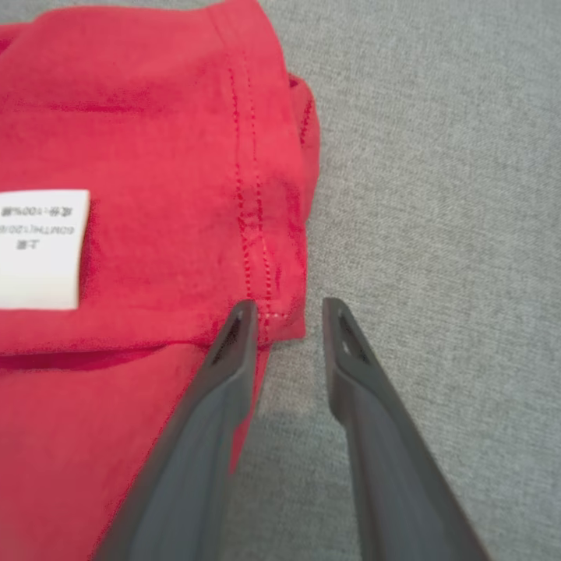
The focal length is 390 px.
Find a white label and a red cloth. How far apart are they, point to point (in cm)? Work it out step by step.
White label: at (23, 266), depth ≈ 9.0 cm
Red cloth: at (138, 106), depth ≈ 10.8 cm
Difference in the image plane ≈ 5.0 cm
Depth difference = 10.8 - 9.0 = 1.8 cm
Distance = √(difference in the image plane² + depth difference²) = √(5.0² + 1.8²) = 5.3 cm
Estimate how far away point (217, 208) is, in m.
0.097
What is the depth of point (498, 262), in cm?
13.4
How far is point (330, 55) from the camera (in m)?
0.158
